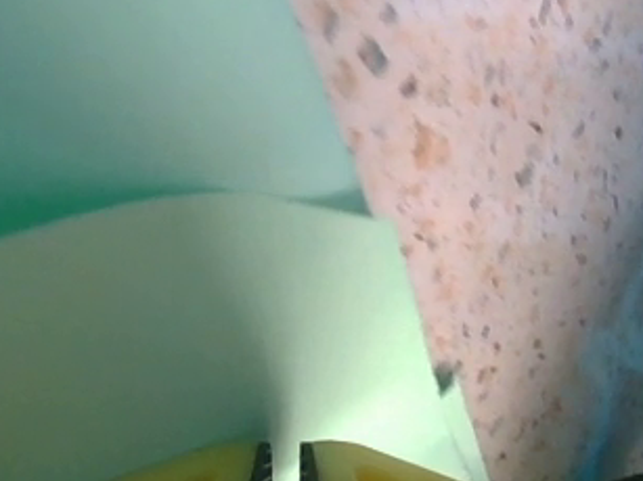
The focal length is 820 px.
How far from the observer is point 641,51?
5.31 inches

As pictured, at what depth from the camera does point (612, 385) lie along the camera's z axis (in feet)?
0.55

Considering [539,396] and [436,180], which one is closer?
[436,180]

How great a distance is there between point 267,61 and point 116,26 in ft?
0.06

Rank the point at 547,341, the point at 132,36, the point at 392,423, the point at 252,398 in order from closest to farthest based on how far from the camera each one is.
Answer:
the point at 132,36 → the point at 252,398 → the point at 392,423 → the point at 547,341

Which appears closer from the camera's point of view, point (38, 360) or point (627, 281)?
point (38, 360)

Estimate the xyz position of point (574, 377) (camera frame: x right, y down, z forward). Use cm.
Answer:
(4.6, 2.5, 15.4)

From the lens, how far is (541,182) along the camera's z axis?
0.12 metres

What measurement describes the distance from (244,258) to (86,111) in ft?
0.08

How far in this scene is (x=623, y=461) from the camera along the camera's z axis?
0.612ft

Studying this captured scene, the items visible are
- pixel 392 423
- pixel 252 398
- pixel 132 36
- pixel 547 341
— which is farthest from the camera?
pixel 547 341

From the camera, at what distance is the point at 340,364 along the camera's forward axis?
10.0 centimetres

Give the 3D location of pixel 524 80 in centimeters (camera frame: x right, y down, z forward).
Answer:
(2.8, -2.2, 11.3)

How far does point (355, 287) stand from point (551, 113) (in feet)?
0.15

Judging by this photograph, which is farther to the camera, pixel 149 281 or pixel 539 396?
pixel 539 396

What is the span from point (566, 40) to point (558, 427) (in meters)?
0.07

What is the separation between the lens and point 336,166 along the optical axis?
91mm

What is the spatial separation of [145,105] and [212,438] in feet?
0.12

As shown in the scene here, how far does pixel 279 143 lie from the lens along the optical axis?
84 mm

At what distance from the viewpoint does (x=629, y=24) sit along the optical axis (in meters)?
0.13

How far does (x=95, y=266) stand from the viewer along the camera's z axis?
7.1 cm

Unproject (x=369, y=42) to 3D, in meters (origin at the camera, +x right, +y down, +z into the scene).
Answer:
(0.005, -0.022, 0.089)

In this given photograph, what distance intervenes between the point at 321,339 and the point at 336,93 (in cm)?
2.9
